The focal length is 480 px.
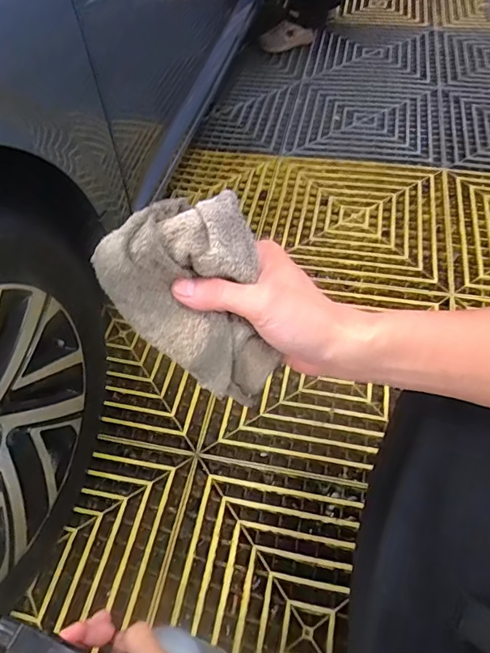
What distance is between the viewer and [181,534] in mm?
854

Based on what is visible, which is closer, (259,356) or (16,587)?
(259,356)

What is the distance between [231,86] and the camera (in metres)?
1.739

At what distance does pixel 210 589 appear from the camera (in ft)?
2.604

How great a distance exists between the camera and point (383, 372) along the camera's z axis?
0.346 meters

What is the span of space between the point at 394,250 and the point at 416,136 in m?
0.481

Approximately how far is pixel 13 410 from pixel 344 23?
2144 millimetres

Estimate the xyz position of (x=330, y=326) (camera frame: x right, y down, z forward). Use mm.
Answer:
(58, 0, 324)

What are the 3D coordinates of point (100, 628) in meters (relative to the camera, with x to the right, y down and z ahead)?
(-0.105, 0.220, 0.348)

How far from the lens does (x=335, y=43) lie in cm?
189.2

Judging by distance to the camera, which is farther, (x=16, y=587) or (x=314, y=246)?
(x=314, y=246)

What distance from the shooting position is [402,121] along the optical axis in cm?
150.8

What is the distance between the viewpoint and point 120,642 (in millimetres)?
336

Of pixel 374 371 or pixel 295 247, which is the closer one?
pixel 374 371

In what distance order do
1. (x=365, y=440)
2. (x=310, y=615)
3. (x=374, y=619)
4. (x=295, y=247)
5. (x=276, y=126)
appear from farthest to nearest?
(x=276, y=126) → (x=295, y=247) → (x=365, y=440) → (x=310, y=615) → (x=374, y=619)

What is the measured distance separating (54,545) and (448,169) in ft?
4.214

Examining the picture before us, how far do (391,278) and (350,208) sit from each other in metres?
0.267

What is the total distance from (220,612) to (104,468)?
333 millimetres

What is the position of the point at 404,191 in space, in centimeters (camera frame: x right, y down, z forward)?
(43.0, -36.4, 128.7)

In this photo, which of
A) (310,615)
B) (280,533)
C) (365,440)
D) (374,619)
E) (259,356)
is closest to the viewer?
(259,356)

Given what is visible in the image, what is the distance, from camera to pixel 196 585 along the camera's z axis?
0.801 metres

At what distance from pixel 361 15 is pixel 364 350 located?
2.357m

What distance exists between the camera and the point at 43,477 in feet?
2.490
